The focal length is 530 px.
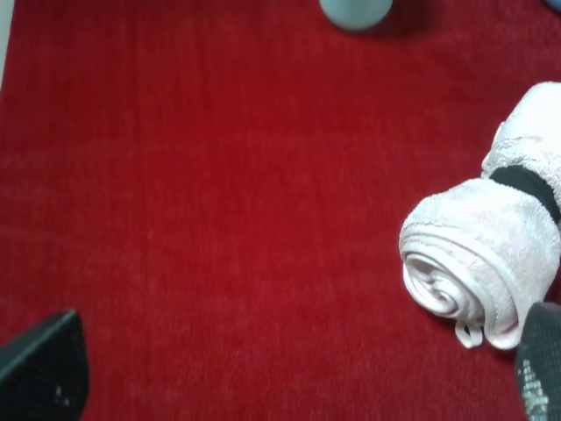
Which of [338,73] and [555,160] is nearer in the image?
[555,160]

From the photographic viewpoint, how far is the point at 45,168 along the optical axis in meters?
0.45

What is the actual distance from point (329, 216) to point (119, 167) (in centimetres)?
17.9

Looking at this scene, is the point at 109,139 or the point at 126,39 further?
the point at 126,39

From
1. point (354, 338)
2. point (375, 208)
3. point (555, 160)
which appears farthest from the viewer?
point (375, 208)

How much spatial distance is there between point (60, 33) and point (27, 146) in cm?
12.7

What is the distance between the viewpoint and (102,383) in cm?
37.2

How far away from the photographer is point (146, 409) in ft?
1.20

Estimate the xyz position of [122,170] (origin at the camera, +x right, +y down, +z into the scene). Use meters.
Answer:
(-0.131, -0.031, 0.444)

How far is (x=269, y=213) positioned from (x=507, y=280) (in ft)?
0.59

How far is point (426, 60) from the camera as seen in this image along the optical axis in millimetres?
479

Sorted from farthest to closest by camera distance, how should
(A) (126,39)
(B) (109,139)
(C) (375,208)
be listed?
(A) (126,39), (B) (109,139), (C) (375,208)

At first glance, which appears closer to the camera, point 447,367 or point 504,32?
point 447,367

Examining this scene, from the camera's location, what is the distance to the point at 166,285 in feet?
1.31

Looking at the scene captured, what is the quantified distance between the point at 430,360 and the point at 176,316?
0.599ft

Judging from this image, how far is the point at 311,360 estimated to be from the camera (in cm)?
37.4

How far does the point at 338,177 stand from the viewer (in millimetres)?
432

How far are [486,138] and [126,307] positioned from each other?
315 mm

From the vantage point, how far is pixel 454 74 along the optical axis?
1.545 ft

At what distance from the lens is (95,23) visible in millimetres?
518

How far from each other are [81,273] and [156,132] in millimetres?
134

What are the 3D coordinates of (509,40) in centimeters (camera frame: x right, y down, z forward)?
(20.7, -15.1, 48.5)

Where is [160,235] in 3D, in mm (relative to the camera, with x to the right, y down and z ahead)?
(-93, 22, 418)
